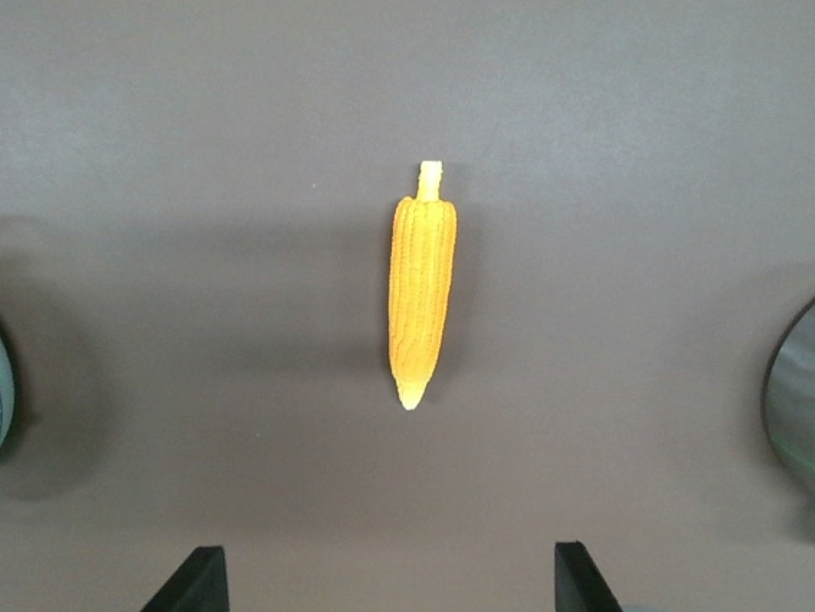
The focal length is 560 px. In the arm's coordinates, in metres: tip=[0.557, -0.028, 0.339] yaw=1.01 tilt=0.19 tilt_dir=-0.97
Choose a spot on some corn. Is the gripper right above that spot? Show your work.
Corn: pixel (422, 288)
Where the gripper would land: (440, 316)
Offset right in the image ≈ -0.013 m
Offset up in the image ≈ 0.025 m
Image right, in the arm's axes = (cos(yaw), sin(yaw)) = (cos(1.01), sin(1.01)) = (0.532, 0.847)
Image up, in the arm's axes = (-sin(yaw), cos(yaw)) = (-0.847, 0.532)
Move = offset right × image right + offset up × image up = -0.013 × (0.532, 0.847) + 0.025 × (-0.847, 0.532) = (-0.028, 0.002) m
New position = tip + move = (0.557, -0.028) + (-0.028, 0.002) = (0.529, -0.026) m
Distance to move = √((-0.028)² + 0.002²) = 0.028 m
Lined up (within 0.02 m)? 0.028 ≥ 0.02, so no
